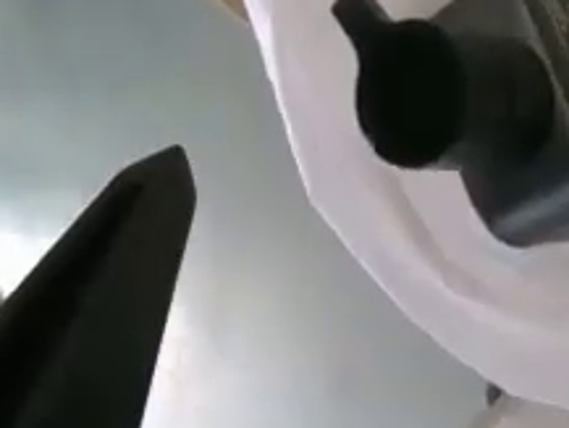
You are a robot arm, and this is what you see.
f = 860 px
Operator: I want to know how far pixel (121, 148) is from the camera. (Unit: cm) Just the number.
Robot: 205.8
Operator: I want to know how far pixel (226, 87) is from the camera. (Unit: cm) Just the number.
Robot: 181.0
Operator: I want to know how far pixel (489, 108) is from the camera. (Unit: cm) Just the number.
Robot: 17.0
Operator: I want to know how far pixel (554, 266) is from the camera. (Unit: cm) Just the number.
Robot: 22.6
